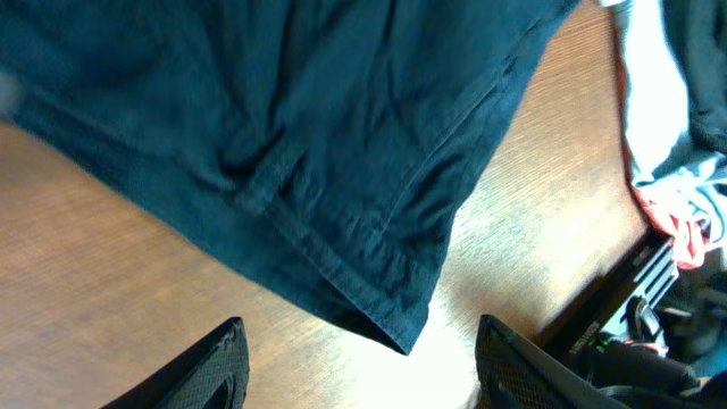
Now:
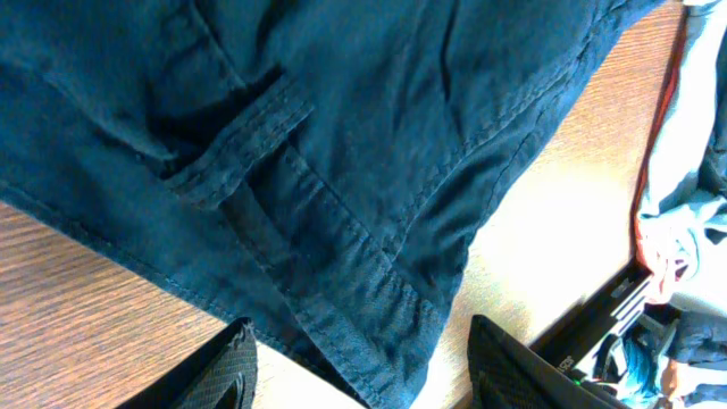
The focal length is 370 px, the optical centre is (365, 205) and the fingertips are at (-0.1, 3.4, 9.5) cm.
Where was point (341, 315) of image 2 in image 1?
[347, 265]
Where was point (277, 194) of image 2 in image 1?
[296, 198]
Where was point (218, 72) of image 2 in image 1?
[251, 138]
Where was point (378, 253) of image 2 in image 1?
[369, 229]
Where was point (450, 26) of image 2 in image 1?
[391, 77]
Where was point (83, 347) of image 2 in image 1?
[201, 318]
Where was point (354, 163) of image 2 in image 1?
[342, 174]
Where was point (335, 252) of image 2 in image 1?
[339, 229]
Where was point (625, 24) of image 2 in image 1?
[544, 36]
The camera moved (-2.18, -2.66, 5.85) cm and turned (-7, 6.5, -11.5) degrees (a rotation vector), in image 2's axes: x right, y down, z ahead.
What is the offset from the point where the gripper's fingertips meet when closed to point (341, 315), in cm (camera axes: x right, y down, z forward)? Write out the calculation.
Match in image 1: (347, 265)
Lens distortion: small
Corrected for the turn = (347, 265) rotated by (7, -6.5, 11.5) degrees = (298, 211)
Shift in y = 211 - 315 = -104 px
Pixels from centre = 211 - 205 = 6 px
Depth = (focal length * move down - pixels from centre * move ahead) / shift = (370 * (-2.66) - 6 * 5.85) / (-104) = (-984.2 - 35.1) / (-104) = -1019.3 / (-104) = 9.8 cm
Right of the camera = (x - centre x) * depth / focal length = (341 - 365) * 9.8 / 370 = -0.6 cm
Down from the camera = (y - centre y) * depth / focal length = (315 - 205) * 9.8 / 370 = 2.9 cm
From the fingertips = (right, down, depth) - fingertips = (-0.6, 2.9, 9.8) - (-0.1, 3.4, 9.5) = (-0.5, -0.5, 0.3) cm
Between the fingers? yes
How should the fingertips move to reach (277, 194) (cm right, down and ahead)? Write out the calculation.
Match in image 1: (296, 198)
Lens distortion: small
Corrected for the turn = (296, 198) rotated by (7, -6.5, 11.5) degrees = (258, 133)
Shift in y = 133 - 194 = -61 px
Pixels from centre = 133 - 205 = -72 px
Depth = (focal length * move down - pixels from centre * move ahead) / shift = (370 * (-2.66) - (-72) * 5.85) / (-61) = (-984.2 - (-421.2)) / (-61) = -563 / (-61) = 9.2 cm
Right of the camera = (x - centre x) * depth / focal length = (277 - 365) * 9.2 / 370 = -2.2 cm
Down from the camera = (y - centre y) * depth / focal length = (194 - 205) * 9.2 / 370 = -0.3 cm
From the fingertips = (right, down, depth) - fingertips = (-2.2, -0.3, 9.2) - (-0.1, 3.4, 9.5) = (-2.1, -3.7, -0.3) cm
Between the fingers? no
